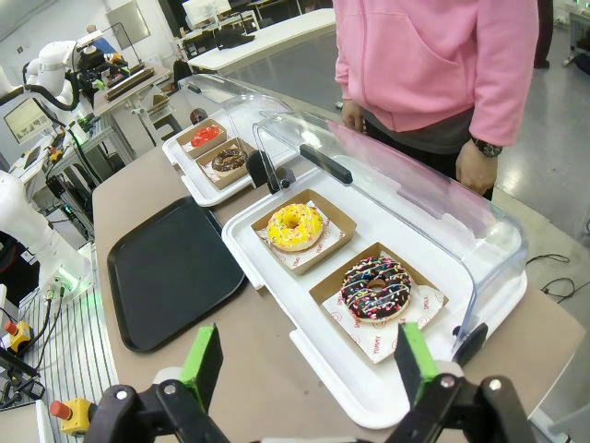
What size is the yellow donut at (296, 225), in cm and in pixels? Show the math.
True span ≈ 9.2 cm
Opposite edges: (267, 227), (322, 227)
Span in the image = 322 - 267 = 55 px
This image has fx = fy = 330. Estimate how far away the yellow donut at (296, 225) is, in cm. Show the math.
Depth = focal length × true span / span in the image = 330 × 9.2 / 55 = 55.2 cm
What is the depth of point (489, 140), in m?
0.469
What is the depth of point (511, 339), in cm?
34.7
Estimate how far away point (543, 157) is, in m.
1.651
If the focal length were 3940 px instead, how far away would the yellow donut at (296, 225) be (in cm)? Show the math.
Depth = focal length × true span / span in the image = 3940 × 9.2 / 55 = 659.1 cm
